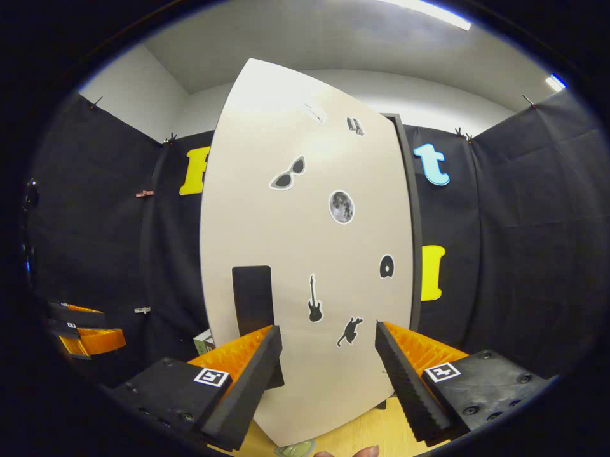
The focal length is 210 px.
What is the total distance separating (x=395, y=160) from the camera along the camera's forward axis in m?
0.33

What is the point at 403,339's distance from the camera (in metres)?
0.10

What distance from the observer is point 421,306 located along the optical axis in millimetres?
759

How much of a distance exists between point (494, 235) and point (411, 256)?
0.77 meters

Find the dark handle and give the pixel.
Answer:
(252, 294)

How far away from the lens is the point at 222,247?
0.513 ft

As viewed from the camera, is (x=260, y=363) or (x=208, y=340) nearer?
(x=260, y=363)

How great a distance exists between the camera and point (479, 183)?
0.75 meters

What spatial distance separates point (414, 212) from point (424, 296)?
0.67 meters

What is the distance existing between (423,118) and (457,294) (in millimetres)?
1121

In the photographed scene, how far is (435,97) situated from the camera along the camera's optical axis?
919 mm

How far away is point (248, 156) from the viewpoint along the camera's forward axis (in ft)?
0.58

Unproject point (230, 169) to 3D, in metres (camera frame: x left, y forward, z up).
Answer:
(0.067, 0.166, 0.059)

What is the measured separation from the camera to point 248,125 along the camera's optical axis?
17.8cm

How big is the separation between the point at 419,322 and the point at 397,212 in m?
0.79

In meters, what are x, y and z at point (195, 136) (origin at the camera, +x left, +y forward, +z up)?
(0.613, 0.899, 0.569)

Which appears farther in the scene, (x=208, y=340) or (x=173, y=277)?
(x=173, y=277)

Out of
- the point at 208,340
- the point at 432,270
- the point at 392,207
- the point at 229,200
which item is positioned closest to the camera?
the point at 229,200
